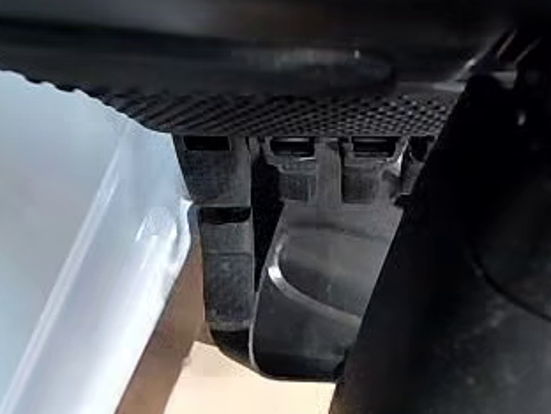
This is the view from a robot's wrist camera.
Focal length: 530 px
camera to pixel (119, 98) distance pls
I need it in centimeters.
About 8.5 cm
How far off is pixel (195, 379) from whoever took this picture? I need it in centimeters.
About 29.1 cm
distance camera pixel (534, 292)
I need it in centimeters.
About 5.7 cm
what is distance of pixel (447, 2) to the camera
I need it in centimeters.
About 5.1 cm
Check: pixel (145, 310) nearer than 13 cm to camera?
No
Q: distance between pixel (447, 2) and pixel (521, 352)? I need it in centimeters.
About 4.0 cm
